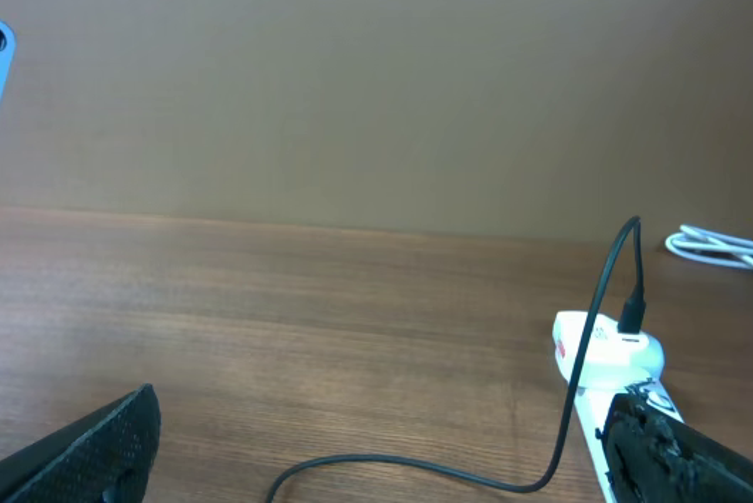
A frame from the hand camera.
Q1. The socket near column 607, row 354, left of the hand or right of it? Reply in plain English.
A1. The lateral correction needed for the socket near column 607, row 354 is to the right.

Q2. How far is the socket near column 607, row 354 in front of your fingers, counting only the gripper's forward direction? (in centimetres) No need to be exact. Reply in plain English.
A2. The forward offset of the socket near column 607, row 354 from the gripper's fingertips along the gripper's axis is 19 cm.

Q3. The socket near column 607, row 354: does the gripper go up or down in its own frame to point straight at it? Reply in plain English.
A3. In the gripper's own frame, pointing straight at the socket near column 607, row 354 requires the gripper to move down.

